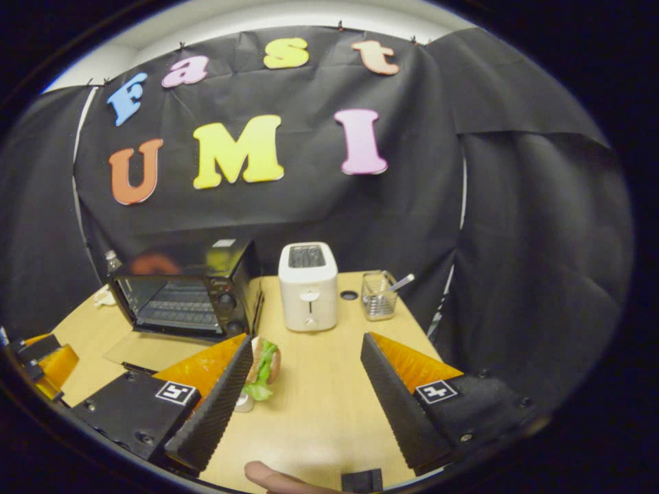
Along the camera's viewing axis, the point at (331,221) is 851mm out.
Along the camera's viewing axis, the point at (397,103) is 718mm out.
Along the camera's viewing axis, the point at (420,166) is 830mm out.
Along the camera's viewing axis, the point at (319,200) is 819mm out.
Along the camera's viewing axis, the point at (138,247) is 645mm out.
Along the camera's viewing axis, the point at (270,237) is 820mm out.
